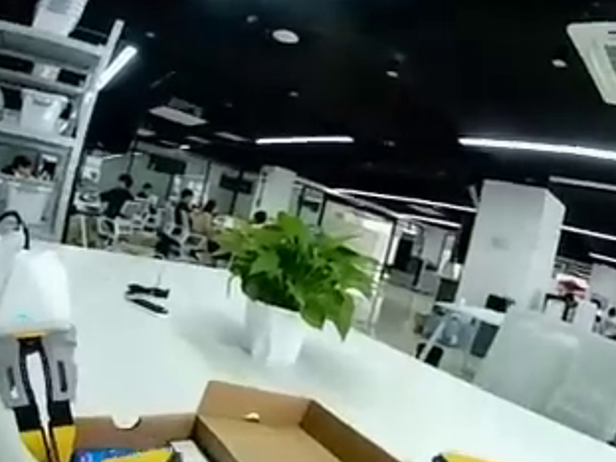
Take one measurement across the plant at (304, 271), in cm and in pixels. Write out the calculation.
Real span ≈ 33.6 cm
Opposite edges: (220, 234), (350, 292)
Span in the image = √((350 - 220)² + (292 - 234)²) = 142 px
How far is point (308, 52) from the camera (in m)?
3.462
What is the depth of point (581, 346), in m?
0.948
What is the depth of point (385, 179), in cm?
520.8
